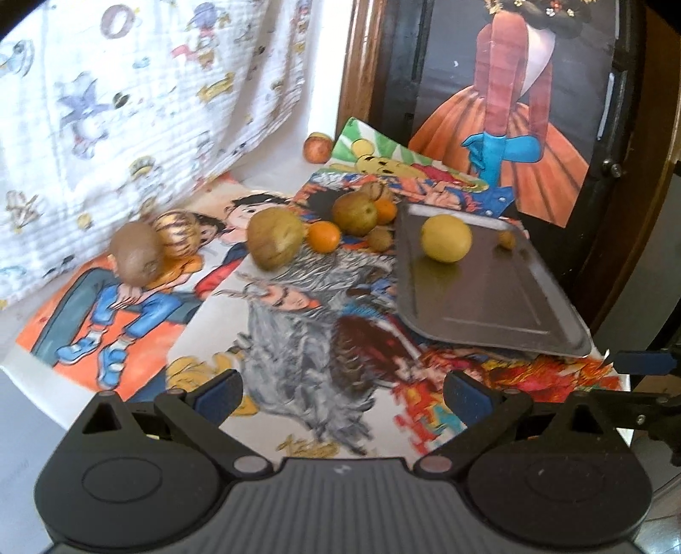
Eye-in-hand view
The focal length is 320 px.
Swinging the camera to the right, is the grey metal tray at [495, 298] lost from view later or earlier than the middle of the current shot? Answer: Later
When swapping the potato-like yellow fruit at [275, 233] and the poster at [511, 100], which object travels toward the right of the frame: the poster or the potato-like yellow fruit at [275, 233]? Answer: The potato-like yellow fruit
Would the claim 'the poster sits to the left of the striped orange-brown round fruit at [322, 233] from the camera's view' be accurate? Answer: No
